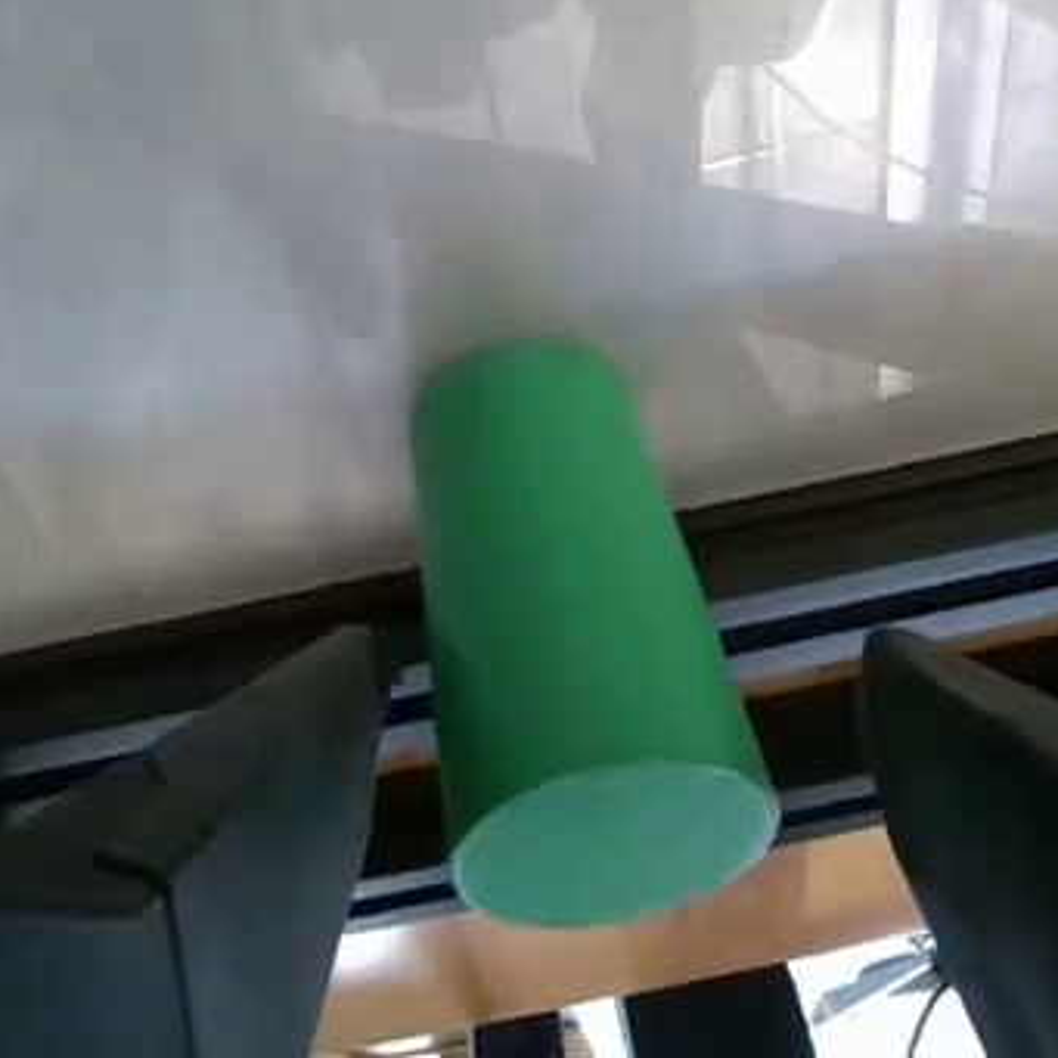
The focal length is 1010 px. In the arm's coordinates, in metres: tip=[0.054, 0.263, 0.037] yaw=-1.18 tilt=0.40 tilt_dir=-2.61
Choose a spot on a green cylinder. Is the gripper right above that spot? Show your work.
Green cylinder: pixel (556, 640)
Spot straight below the gripper: (636, 674)
Error right in the image ≈ -0.008 m
Error up in the image ≈ 0.009 m
Image right, in the arm's axes = (cos(yaw), sin(yaw)) = (cos(-1.18), sin(-1.18)) = (0.381, -0.925)
Image up, in the arm's axes = (-sin(yaw), cos(yaw)) = (0.925, 0.381)
Move = error right · image right + error up · image up = -0.008 · (0.381, -0.925) + 0.009 · (0.925, 0.381) = (0.005, 0.011) m
Goal = tip + move = (0.054, 0.263) + (0.005, 0.011) = (0.059, 0.274) m
Length of the move = √(0.005² + 0.011²) = 0.012 m
Lined up (within 0.02 m)? 0.012 < 0.02, so yes
